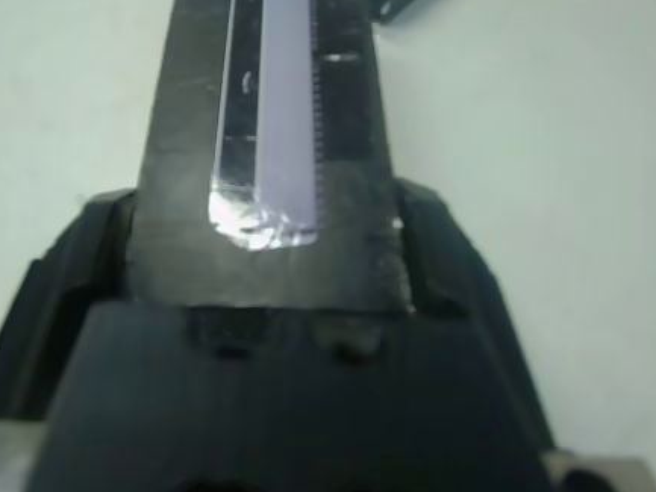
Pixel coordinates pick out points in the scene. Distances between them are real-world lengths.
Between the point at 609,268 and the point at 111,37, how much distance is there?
17.3cm

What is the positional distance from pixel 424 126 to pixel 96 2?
0.438 ft

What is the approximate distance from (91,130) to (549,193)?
0.452ft

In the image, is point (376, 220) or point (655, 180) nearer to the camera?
point (376, 220)

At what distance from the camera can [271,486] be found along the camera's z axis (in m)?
0.04

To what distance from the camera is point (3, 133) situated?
0.12 meters

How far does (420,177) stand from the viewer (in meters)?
0.14

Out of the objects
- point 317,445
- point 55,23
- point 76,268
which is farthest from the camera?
point 55,23

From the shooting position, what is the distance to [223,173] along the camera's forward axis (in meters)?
0.09

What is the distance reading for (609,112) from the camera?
0.540ft

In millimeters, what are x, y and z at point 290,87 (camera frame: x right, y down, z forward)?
(-9, -37, 102)

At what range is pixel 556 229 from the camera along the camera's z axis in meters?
0.14

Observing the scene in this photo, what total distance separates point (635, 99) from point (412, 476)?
175 millimetres

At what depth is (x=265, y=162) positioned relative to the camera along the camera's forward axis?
0.09m

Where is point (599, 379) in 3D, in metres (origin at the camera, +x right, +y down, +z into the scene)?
(0.062, 0.031, 0.115)

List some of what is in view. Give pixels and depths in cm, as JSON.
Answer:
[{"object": "lid", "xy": [281, 123], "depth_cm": 9.7}]

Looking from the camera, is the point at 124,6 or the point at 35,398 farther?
the point at 124,6

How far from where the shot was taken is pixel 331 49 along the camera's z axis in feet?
0.36
